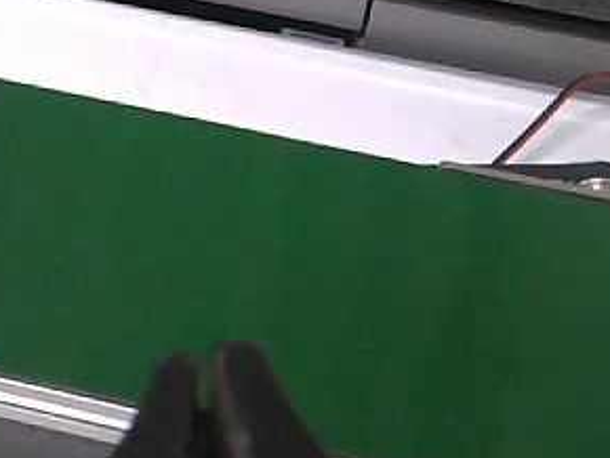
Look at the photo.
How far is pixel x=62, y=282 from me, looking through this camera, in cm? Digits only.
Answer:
35.8
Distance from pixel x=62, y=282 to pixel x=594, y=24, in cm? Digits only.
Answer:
36.9
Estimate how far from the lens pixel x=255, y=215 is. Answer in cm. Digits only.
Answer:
39.8
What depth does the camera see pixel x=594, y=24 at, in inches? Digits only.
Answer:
23.5
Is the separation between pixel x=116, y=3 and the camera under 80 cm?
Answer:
Yes.
